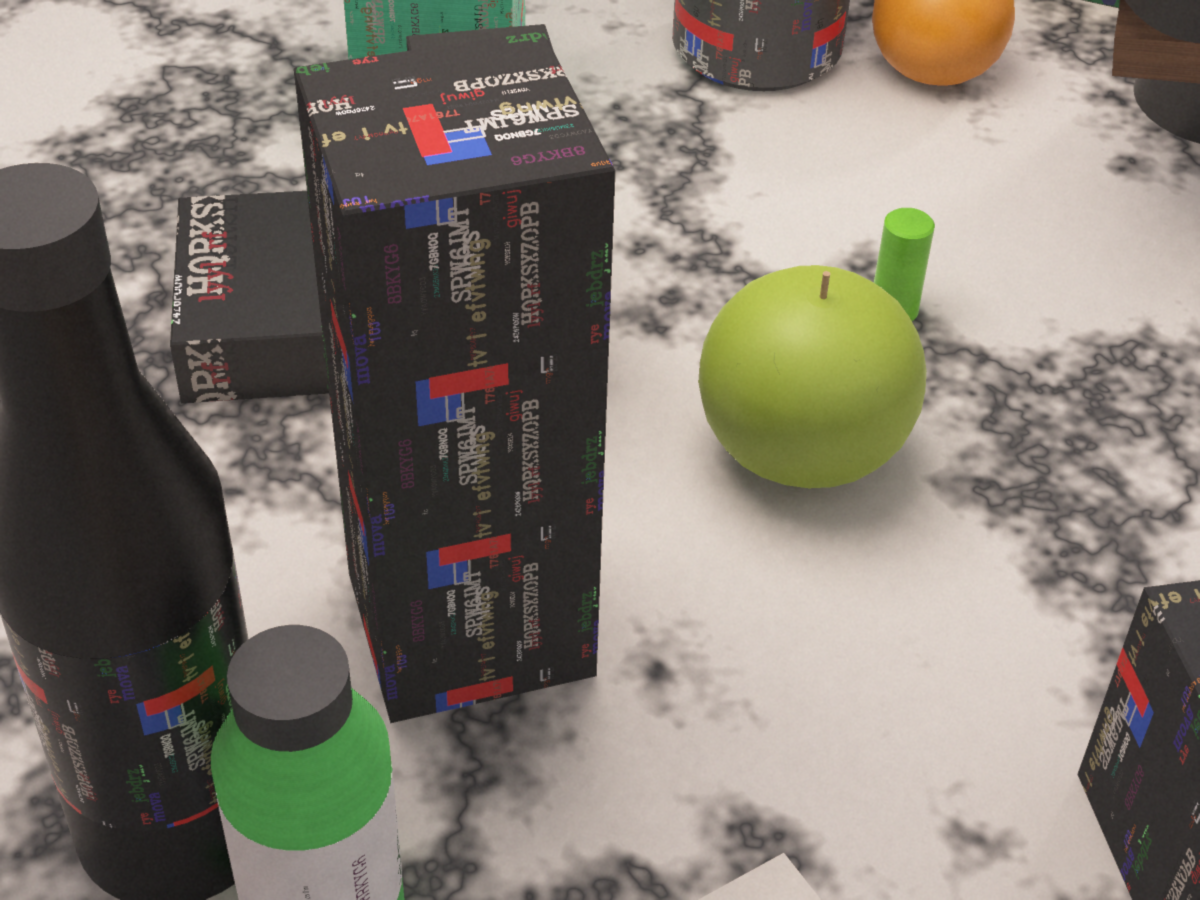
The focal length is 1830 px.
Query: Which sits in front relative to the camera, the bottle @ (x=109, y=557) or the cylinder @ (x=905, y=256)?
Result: the bottle
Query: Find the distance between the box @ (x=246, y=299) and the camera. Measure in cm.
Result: roughly 67.7 centimeters
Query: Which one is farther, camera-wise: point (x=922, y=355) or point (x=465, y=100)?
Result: point (x=922, y=355)
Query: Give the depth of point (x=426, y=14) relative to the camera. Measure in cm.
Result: roughly 73.9 centimeters
